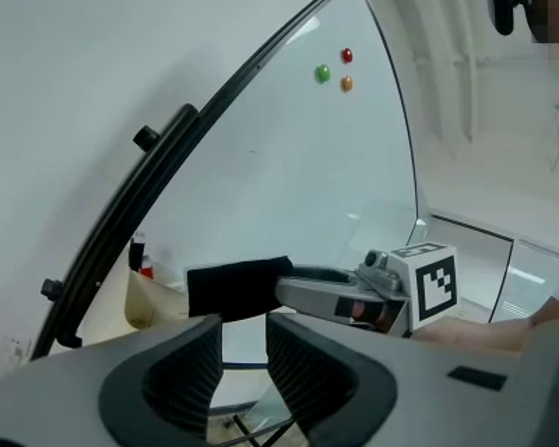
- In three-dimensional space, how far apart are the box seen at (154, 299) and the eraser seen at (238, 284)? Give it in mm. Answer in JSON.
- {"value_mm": 88}
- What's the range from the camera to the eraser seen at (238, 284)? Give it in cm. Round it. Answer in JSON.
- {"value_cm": 18}
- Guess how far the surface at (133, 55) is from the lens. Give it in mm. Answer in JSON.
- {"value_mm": 143}
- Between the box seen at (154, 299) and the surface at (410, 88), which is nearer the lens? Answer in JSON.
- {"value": "box seen at (154, 299)"}
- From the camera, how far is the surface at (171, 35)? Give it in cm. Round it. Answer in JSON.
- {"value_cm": 16}
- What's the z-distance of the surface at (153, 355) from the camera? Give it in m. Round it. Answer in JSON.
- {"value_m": 0.06}
